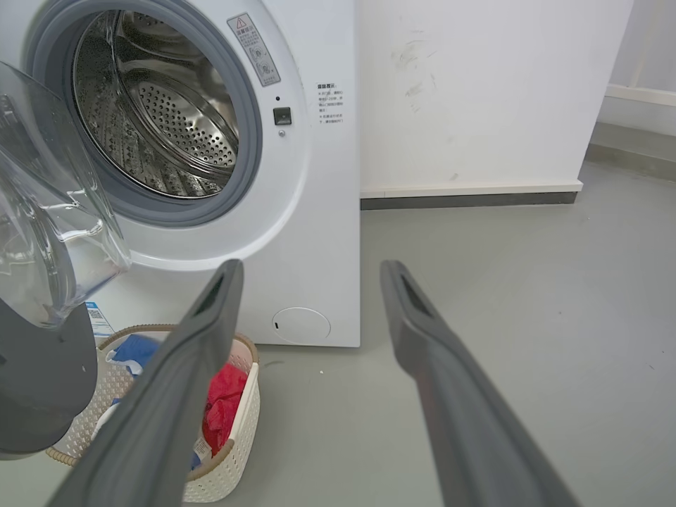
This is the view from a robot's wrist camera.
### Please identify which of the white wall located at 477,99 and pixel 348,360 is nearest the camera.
pixel 348,360

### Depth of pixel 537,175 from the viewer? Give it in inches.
43.2

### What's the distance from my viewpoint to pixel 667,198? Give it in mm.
1137

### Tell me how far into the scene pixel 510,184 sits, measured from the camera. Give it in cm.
111.2

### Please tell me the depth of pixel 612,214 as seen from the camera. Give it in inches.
42.8

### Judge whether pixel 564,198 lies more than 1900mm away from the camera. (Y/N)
N

